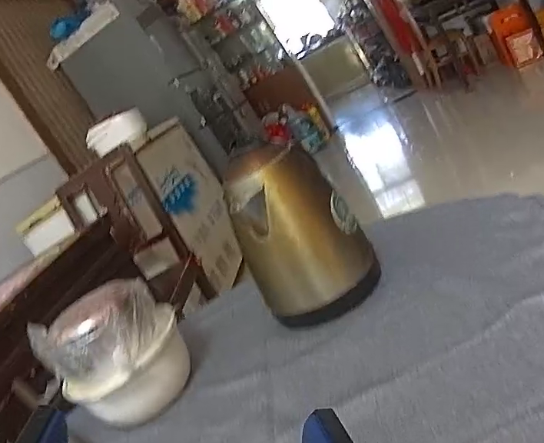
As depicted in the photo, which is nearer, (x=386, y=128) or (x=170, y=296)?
(x=170, y=296)

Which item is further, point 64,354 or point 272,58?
point 272,58

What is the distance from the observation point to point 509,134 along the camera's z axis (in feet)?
7.50

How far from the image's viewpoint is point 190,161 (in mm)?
2460

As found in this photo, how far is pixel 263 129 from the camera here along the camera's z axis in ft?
12.91

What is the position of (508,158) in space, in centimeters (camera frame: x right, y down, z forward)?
(113.8, -32.6, 205.3)

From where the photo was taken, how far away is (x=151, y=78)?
8.857ft

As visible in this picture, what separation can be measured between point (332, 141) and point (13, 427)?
11.976 feet

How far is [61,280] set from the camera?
78.5 centimetres

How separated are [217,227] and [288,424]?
202.1 cm

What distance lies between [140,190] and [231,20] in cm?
310.2

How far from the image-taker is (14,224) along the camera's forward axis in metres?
1.91

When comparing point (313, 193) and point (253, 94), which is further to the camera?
point (253, 94)

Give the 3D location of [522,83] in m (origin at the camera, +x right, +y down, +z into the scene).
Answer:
(1.781, -1.000, 2.893)

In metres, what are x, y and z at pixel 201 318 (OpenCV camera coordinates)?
(-0.109, 0.151, 0.722)

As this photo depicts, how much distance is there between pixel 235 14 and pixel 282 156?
160.32 inches

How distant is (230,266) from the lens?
232.3 cm

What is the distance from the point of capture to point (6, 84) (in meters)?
2.24

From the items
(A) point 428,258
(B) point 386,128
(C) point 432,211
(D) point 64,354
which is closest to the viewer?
(D) point 64,354

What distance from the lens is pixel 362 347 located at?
46.4 centimetres

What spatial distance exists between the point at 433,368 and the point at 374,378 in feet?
0.19

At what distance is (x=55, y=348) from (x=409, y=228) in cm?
48.5

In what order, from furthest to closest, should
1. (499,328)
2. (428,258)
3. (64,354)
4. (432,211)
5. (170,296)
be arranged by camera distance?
(170,296) → (432,211) → (428,258) → (64,354) → (499,328)
